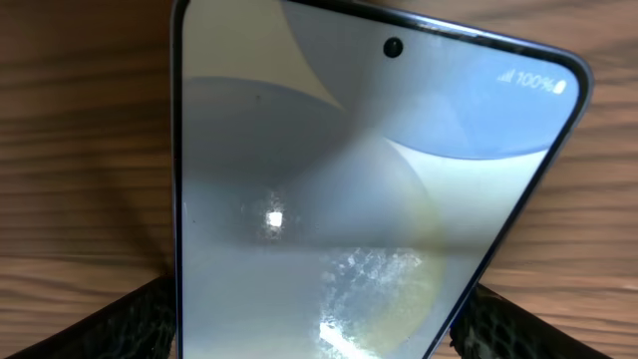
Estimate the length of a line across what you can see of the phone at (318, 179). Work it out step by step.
Real size: about 8.4 cm
Endpoints: (174, 179), (539, 179)
Size in pixels = 539 - 174 = 365 px
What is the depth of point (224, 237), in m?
0.079
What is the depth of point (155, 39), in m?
0.062
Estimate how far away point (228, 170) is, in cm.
7.1
